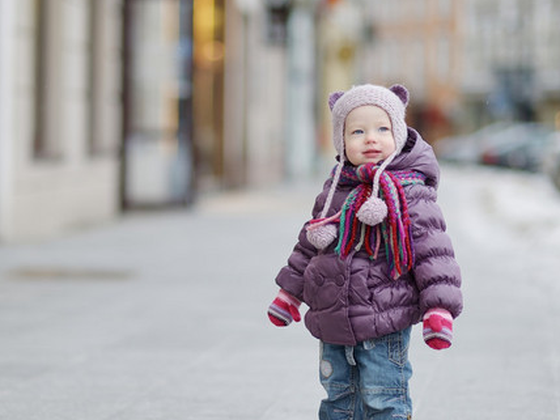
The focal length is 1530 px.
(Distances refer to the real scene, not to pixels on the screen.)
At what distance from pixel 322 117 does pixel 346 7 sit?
9397mm

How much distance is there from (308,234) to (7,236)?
10.2 meters

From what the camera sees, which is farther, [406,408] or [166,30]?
[166,30]

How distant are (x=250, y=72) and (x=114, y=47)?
374 inches

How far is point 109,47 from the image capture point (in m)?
19.2

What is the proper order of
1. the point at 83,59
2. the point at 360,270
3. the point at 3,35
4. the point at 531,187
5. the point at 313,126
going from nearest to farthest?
the point at 360,270 < the point at 3,35 < the point at 83,59 < the point at 531,187 < the point at 313,126

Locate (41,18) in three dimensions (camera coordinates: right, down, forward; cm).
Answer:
(-261, -209, 1665)

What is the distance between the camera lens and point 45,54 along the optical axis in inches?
658

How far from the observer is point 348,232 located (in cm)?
499

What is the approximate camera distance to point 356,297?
496 centimetres

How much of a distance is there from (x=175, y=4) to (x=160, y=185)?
2416 mm

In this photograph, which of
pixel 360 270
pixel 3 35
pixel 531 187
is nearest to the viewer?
pixel 360 270

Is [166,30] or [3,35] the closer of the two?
[3,35]

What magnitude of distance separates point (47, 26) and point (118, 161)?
11.1 feet

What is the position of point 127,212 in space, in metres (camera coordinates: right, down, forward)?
(-2.00, 0.03, 20.00)

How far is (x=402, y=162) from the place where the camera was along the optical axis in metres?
5.07

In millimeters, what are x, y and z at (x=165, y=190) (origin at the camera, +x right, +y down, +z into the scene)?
(-1536, -264, 20504)

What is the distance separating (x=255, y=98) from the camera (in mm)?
29435

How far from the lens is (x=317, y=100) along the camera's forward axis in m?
41.7

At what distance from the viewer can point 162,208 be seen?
20329 mm

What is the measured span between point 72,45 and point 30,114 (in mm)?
1666

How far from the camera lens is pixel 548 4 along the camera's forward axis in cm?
7856

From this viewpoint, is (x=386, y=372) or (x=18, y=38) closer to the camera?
(x=386, y=372)
